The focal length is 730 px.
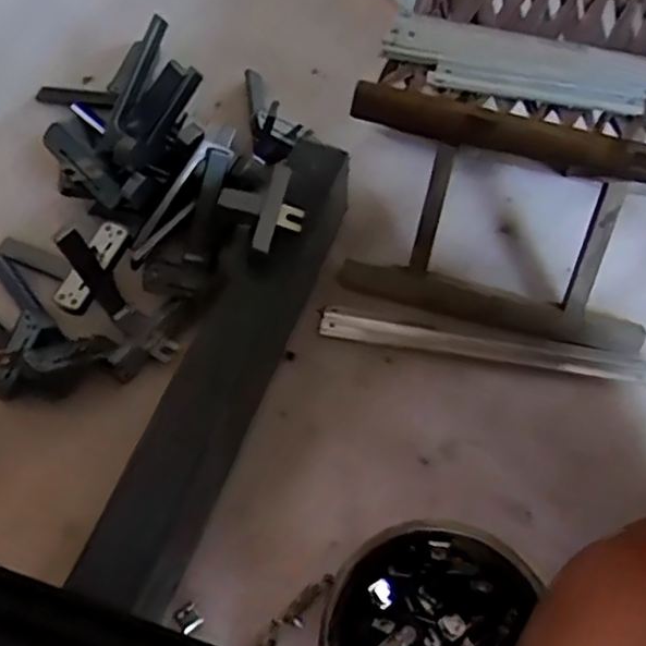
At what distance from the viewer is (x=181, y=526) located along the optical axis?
65.6 cm

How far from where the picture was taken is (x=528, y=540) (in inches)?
24.67

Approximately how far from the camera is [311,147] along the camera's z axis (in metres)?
0.71

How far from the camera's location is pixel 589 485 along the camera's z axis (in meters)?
0.67

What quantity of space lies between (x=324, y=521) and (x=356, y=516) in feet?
0.10

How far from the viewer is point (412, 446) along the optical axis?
68.2 centimetres

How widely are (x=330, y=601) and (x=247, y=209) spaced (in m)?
0.35

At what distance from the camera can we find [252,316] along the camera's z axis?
746 mm

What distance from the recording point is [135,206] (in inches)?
31.63

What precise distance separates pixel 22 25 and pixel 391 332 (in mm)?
758

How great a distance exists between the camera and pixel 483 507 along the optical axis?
64.0cm

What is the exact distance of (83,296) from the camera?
0.71 meters

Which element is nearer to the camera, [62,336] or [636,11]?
[636,11]

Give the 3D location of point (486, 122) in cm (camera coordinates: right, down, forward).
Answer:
(12.1, -14.8, 53.1)

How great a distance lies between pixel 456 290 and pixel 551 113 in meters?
0.24

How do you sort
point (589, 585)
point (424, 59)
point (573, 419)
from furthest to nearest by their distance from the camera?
point (573, 419) → point (424, 59) → point (589, 585)

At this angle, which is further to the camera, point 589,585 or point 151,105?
point 151,105

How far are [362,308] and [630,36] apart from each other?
0.35m

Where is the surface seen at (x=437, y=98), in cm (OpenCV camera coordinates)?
(8.6, -16.8, 54.1)

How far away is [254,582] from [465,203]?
462 mm

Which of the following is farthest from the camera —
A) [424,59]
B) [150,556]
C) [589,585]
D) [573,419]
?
[573,419]

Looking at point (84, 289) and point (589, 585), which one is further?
point (84, 289)

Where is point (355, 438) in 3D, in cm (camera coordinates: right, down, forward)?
(3.2, 11.1, 69.6)
